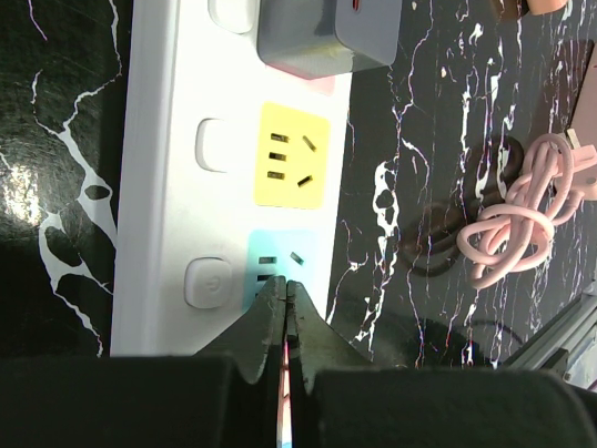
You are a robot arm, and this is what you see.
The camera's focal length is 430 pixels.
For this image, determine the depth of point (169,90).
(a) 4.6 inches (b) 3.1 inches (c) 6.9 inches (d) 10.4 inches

(a)

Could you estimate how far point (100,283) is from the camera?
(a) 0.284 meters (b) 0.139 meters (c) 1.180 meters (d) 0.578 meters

(b)

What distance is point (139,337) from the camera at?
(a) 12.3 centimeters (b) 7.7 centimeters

(a)

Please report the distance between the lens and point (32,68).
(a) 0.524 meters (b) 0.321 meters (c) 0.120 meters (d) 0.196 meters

(c)

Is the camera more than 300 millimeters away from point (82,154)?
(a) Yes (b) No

(b)

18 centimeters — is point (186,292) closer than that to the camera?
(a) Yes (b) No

(a)

